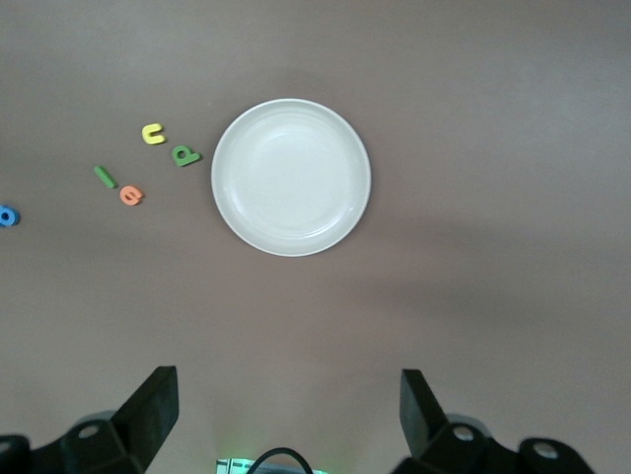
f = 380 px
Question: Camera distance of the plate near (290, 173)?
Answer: Maybe 49.5 cm.

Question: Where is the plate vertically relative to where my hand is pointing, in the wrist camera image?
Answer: Roughly 10.5 cm up.

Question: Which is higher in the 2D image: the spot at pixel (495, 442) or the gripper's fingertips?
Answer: In the 2D image, the gripper's fingertips appear higher than the spot at pixel (495, 442).

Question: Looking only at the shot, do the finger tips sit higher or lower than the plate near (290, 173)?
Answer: In the shot, the finger tips appear lower than the plate near (290, 173).

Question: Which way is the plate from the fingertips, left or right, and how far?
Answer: Roughly 2.2 cm to the left for the plate.

